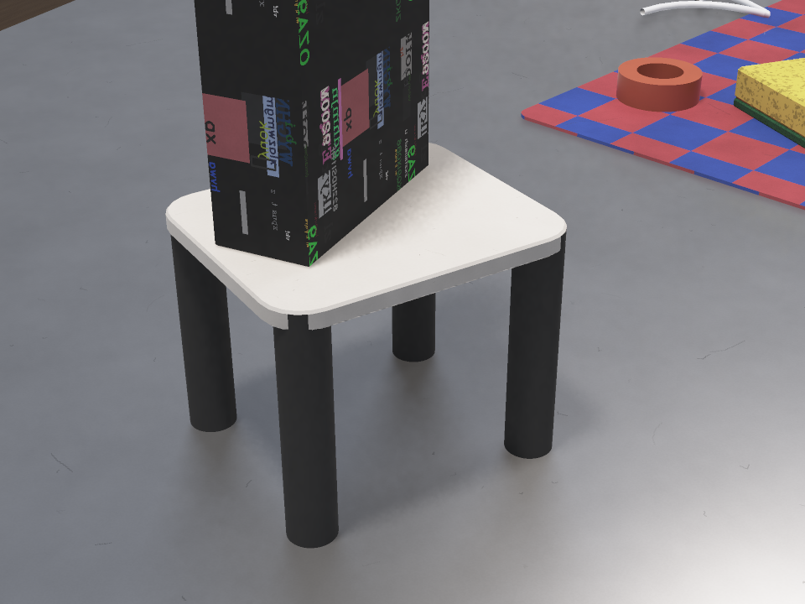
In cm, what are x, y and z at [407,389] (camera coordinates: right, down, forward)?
(0.2, 3.9, 57.1)

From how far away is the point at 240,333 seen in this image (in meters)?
0.614

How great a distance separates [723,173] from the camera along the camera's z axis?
2.531ft

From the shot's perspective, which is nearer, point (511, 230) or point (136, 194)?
point (511, 230)

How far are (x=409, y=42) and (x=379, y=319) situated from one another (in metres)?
0.175

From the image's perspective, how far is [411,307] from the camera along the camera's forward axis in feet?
1.893

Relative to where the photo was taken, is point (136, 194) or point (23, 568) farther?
point (136, 194)

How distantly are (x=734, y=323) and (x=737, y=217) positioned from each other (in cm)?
12.1

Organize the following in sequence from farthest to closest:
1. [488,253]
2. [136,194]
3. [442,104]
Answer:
[442,104], [136,194], [488,253]

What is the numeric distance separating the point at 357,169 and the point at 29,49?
0.601m

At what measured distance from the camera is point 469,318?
2.054 ft

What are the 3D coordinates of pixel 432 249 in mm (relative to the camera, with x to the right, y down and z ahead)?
(11, -19, 467)

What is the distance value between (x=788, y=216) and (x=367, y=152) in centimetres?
33.9

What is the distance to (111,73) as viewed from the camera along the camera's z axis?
3.079 feet

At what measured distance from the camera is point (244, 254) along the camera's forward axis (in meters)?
0.464

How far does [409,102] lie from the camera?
0.502 metres

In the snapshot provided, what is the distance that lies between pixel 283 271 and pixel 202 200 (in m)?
0.070

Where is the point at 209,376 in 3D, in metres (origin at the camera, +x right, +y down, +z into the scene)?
(-0.081, 0.031, 0.530)

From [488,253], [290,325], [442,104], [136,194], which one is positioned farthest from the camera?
[442,104]

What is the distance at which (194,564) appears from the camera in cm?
47.0

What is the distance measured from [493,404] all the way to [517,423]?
0.138 ft

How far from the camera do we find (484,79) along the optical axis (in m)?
0.924

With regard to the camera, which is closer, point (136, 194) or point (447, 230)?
point (447, 230)
